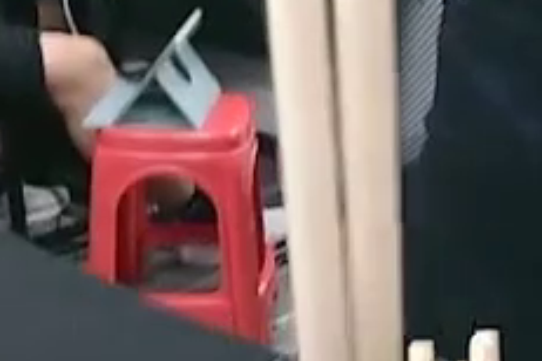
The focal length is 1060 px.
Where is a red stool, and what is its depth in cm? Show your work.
Position in the image: (132, 153)
Opposite edges: (90, 218), (261, 218)
Size in pixels = 261 - 90 = 171 px
Physical size: about 27.1 cm
Distance = focal length * physical size / size in pixels = 1060 * 27.1 / 171 = 168.0 cm
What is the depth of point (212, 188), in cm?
162.0
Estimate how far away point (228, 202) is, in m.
1.62
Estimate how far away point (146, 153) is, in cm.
161.2
